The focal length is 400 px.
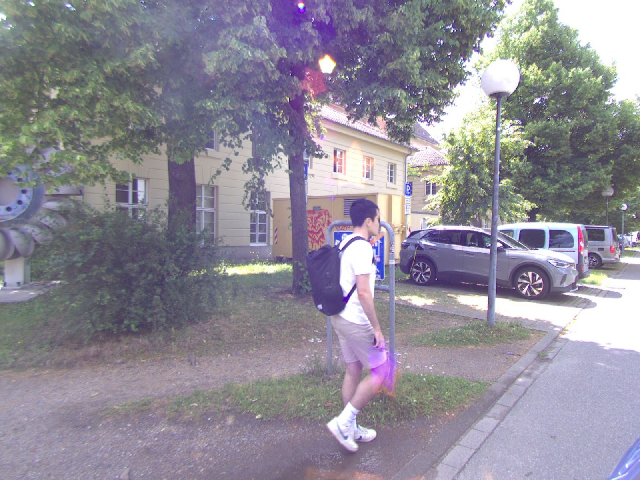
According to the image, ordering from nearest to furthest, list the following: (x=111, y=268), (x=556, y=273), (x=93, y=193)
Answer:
(x=111, y=268) < (x=556, y=273) < (x=93, y=193)

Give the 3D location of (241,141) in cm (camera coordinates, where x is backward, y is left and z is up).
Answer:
(-650, 128, 155)

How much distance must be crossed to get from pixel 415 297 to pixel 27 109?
7.25 m

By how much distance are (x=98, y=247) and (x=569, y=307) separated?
8.49 meters

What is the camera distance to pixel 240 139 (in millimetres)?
6537

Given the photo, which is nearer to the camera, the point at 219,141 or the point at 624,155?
the point at 219,141

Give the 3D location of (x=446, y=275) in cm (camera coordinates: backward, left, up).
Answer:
(-1030, -333, -89)

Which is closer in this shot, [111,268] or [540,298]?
[111,268]

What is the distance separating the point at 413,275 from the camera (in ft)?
35.9

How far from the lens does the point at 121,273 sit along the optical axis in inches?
200

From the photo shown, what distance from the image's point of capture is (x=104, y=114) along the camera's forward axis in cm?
440

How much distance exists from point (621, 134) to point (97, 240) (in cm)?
2590

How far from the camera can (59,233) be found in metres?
4.73

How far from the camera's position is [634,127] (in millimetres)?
18904

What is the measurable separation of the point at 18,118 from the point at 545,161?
21574mm

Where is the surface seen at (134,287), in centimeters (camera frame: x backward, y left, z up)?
(-532, 243, -60)

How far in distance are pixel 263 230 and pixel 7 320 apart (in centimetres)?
1634

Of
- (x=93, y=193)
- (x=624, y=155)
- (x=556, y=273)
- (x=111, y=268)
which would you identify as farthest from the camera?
(x=624, y=155)

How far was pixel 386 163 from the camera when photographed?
29.7 meters

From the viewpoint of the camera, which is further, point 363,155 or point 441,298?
point 363,155

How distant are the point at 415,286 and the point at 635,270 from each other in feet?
41.9

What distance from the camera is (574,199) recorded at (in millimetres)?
21682

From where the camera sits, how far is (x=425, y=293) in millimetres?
9291
